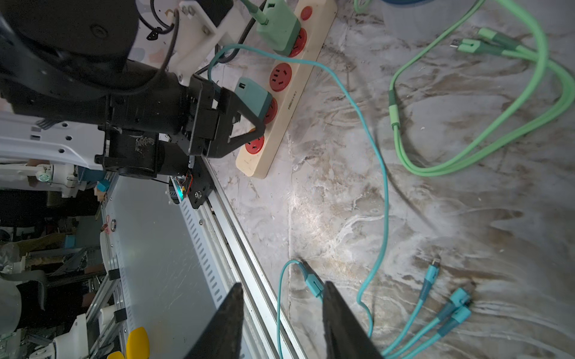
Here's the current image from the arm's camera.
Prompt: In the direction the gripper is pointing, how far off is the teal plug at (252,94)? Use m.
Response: 0.207 m

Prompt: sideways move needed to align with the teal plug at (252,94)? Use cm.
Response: left: 4.1 cm

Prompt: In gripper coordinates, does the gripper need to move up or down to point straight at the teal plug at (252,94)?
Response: up

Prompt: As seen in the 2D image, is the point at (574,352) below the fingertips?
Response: yes

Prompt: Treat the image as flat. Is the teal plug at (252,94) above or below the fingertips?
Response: above

